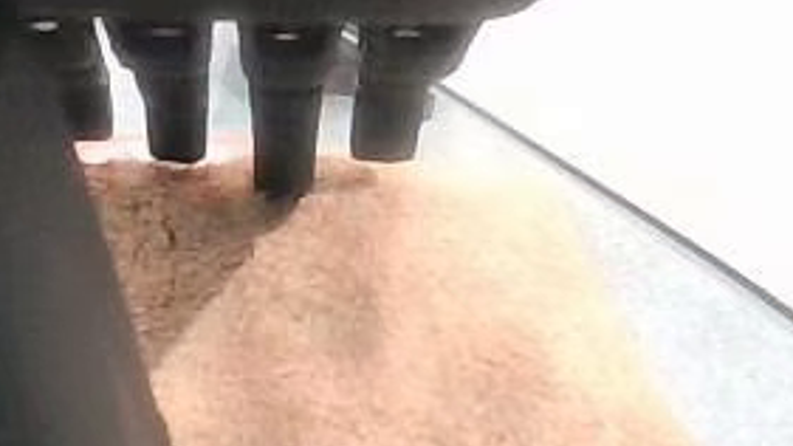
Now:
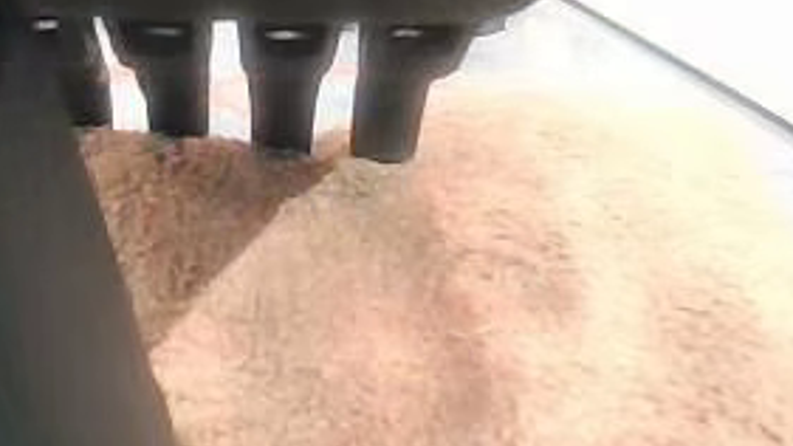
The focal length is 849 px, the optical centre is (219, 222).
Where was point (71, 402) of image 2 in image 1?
on the gripper
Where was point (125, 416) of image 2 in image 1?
on the gripper
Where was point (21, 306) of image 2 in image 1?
on the gripper
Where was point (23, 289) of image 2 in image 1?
on the gripper
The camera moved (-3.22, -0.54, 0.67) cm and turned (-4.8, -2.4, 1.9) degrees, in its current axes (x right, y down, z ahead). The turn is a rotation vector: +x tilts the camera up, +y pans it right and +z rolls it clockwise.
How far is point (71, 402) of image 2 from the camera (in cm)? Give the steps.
In image 1: it moves with the camera, so can't triangulate
Depth ≈ 6.7 cm
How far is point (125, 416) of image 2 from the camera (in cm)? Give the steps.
In image 1: it moves with the camera, so can't triangulate
Depth ≈ 7.5 cm
